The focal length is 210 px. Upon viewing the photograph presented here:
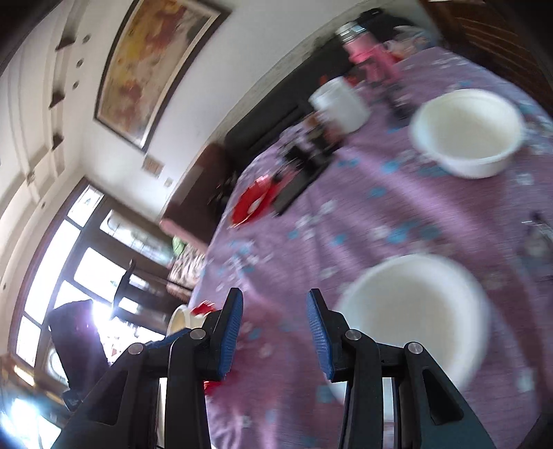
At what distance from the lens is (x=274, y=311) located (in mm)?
340

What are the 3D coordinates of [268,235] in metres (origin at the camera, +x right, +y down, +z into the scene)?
(-0.012, -0.007, 0.476)

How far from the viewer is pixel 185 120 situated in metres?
1.909

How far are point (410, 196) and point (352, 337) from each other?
251 millimetres

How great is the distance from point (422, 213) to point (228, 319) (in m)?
0.258

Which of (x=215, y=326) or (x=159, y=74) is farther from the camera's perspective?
(x=159, y=74)

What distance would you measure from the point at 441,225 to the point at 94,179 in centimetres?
447.9

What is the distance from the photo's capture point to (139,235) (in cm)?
320.3

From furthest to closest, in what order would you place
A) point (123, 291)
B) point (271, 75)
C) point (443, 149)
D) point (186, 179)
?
point (186, 179) → point (271, 75) → point (123, 291) → point (443, 149)

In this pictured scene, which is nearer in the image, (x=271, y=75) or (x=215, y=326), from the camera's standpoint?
(x=215, y=326)

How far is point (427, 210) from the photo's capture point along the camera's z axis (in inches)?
8.47

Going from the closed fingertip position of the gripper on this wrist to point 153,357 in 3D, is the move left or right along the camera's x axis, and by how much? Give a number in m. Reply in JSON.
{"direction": "left", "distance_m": 0.048}

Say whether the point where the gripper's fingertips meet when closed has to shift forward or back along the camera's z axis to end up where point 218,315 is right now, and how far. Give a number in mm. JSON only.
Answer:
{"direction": "back", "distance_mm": 34}

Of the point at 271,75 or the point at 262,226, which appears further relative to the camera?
the point at 271,75

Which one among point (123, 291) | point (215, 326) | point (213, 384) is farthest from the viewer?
point (123, 291)

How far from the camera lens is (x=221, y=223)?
2.514ft

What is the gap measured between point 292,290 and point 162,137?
2.592 meters

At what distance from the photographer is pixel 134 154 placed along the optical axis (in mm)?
2341

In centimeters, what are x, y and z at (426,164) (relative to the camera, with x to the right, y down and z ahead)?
(22.8, -11.1, 24.1)

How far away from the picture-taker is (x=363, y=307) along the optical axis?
7.91 inches

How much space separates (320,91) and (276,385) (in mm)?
587

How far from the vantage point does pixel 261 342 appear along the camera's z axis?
1.060 feet

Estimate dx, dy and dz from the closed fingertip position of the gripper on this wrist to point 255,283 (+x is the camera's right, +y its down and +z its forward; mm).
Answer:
(-37, 53, 292)

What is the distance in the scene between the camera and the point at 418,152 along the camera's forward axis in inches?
10.27

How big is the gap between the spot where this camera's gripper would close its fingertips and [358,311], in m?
0.121

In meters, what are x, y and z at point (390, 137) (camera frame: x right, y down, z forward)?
(0.221, -0.191, 0.325)

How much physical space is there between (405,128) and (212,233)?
1670 millimetres
